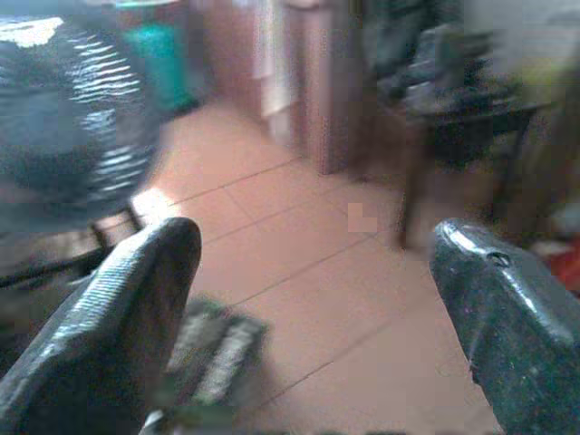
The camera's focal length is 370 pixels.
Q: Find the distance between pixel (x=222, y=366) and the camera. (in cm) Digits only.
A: 71.2
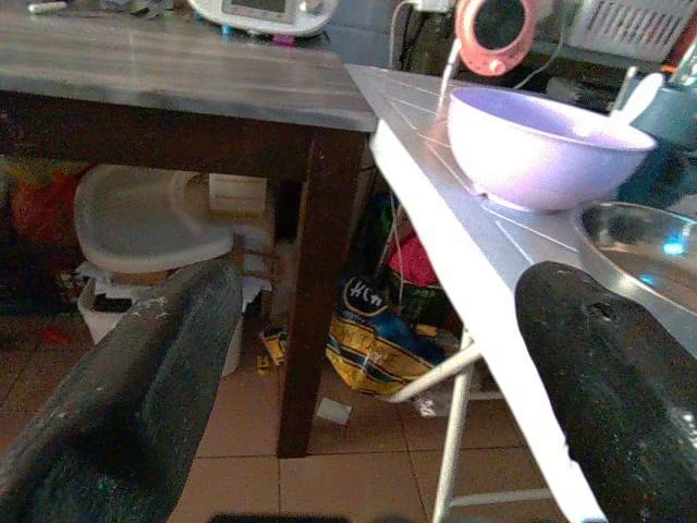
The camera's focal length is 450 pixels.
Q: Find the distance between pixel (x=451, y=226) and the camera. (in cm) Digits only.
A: 28.8
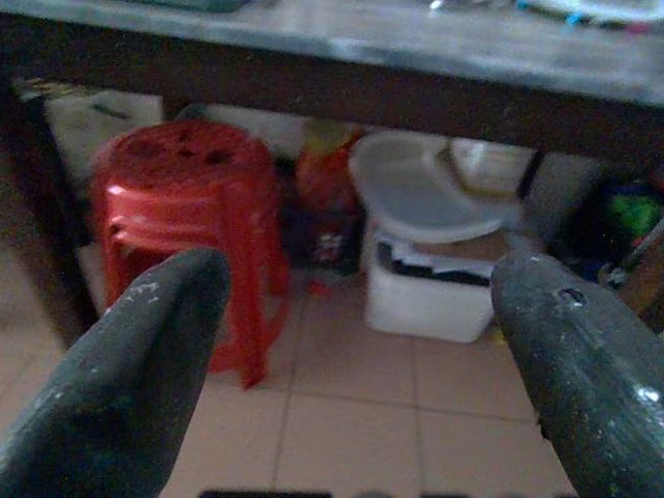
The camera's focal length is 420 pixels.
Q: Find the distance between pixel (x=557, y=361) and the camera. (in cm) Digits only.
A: 7.1
